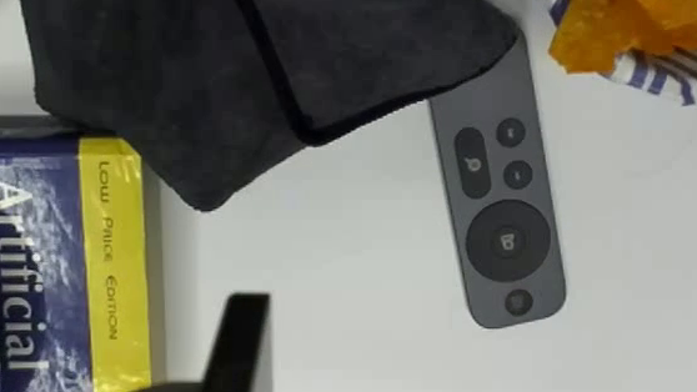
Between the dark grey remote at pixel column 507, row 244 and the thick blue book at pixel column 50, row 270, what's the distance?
about 199 mm
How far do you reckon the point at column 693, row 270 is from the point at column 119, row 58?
about 279 mm
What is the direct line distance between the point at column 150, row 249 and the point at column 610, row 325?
about 219 mm
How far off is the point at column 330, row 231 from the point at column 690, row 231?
about 168 mm
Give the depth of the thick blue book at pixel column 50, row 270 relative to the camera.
about 367 mm
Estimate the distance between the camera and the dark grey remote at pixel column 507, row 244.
about 417 mm
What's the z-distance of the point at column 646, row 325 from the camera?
about 439 mm
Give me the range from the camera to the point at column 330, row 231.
about 416 mm
